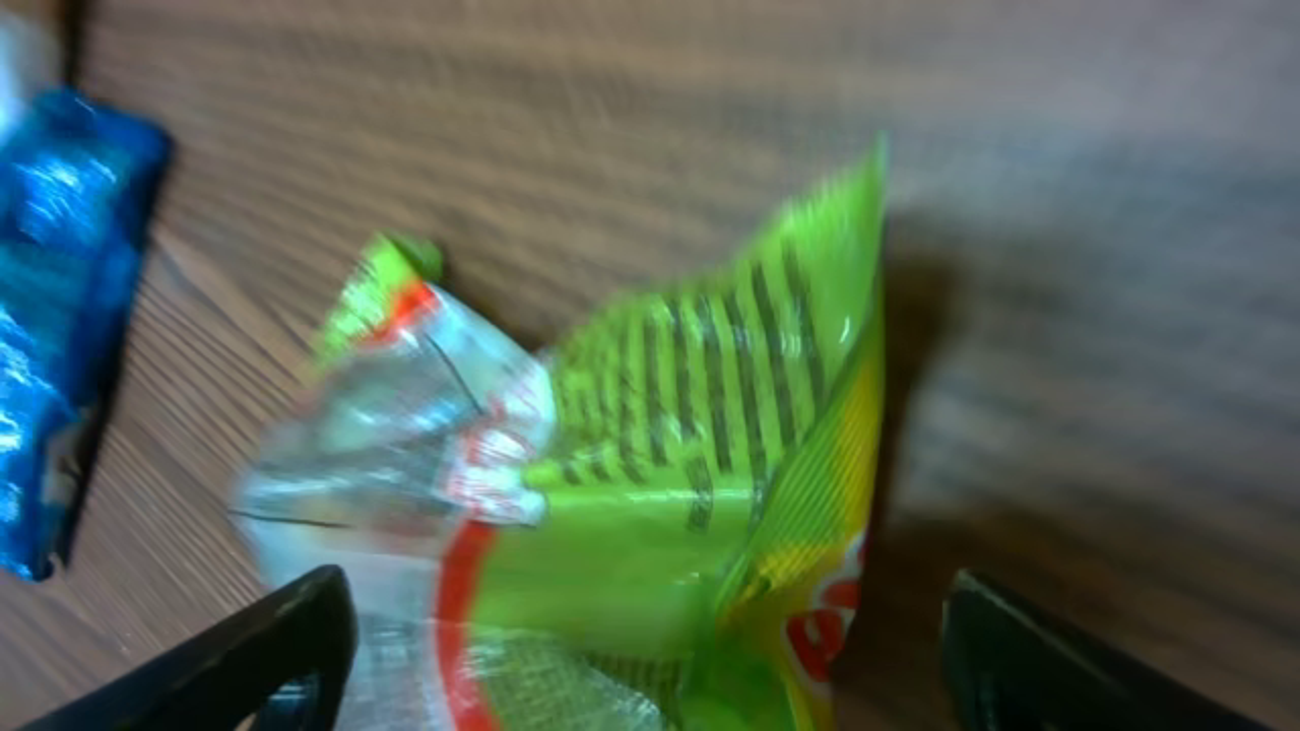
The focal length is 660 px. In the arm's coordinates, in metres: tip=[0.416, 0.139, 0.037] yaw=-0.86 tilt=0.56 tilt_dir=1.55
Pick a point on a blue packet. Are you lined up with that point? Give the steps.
Blue packet: pixel (84, 155)
Where the gripper would land: (649, 597)
Offset right in the image ≈ -0.219 m
Offset up in the image ≈ 0.094 m
Image right, in the arm's axes = (cos(yaw), sin(yaw)) = (cos(-0.86), sin(-0.86)) = (0.652, -0.758)
Image up, in the arm's axes = (-sin(yaw), cos(yaw)) = (0.758, 0.652)
Move = offset right × image right + offset up × image up = -0.219 × (0.652, -0.758) + 0.094 × (0.758, 0.652) = (-0.072, 0.227) m
Target = tip + move = (0.416, 0.139) + (-0.072, 0.227) = (0.344, 0.366) m
Distance to move = √((-0.072)² + 0.227²) = 0.238 m
Lined up (within 0.02 m)? 0.238 ≥ 0.02, so no
